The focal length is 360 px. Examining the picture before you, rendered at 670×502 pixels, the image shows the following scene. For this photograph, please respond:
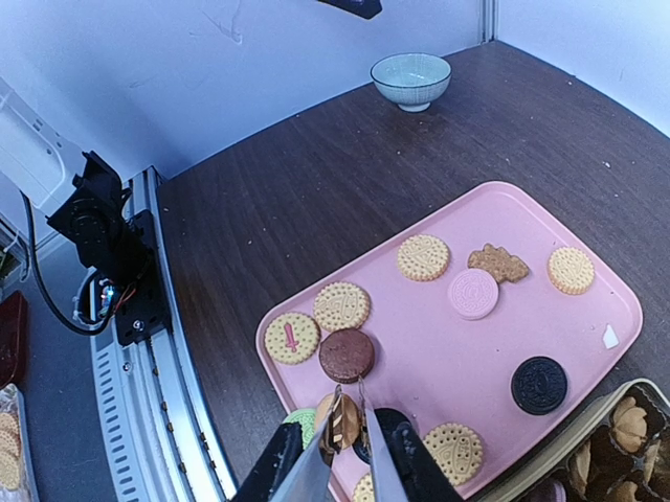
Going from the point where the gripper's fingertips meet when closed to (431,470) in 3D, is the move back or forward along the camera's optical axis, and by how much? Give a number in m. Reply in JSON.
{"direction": "back", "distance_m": 0.029}

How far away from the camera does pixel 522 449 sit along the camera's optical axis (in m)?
0.208

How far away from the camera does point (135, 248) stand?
0.355 m

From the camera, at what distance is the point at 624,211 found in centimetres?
31.1

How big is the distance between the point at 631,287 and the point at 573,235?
0.268ft

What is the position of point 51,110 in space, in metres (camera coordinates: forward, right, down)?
(0.381, -0.431, -0.207)

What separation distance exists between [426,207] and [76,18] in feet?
1.723

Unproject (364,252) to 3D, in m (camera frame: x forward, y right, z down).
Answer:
(0.348, 0.024, 0.004)

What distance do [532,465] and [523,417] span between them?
0.145ft

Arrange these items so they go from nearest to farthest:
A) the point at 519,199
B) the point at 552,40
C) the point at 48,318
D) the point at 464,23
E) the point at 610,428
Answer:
the point at 610,428
the point at 519,199
the point at 48,318
the point at 552,40
the point at 464,23

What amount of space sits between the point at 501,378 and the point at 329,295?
0.534ft

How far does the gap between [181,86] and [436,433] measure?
54.7 centimetres

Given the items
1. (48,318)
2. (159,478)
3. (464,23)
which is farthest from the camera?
(464,23)

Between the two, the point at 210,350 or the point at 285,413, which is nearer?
the point at 285,413

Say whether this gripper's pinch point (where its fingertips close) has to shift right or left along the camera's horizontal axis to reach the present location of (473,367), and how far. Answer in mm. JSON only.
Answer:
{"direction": "right", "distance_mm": 104}

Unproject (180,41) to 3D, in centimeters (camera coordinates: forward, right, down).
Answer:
(41.9, -23.1, -30.0)

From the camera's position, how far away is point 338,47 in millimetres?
540

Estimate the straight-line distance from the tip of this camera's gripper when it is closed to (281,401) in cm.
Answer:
18.8

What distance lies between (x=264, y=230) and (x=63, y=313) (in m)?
0.308

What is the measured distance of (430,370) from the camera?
0.865 feet

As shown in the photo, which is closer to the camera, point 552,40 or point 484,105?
point 484,105

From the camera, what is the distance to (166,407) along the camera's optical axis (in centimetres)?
28.9

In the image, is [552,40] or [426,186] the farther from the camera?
[552,40]

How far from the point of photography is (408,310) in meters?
0.299

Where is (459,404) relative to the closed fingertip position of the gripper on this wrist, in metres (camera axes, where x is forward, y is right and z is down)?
(0.151, 0.089, 0.064)

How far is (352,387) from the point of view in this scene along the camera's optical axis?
10.53 inches

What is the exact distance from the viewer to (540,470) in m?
0.165
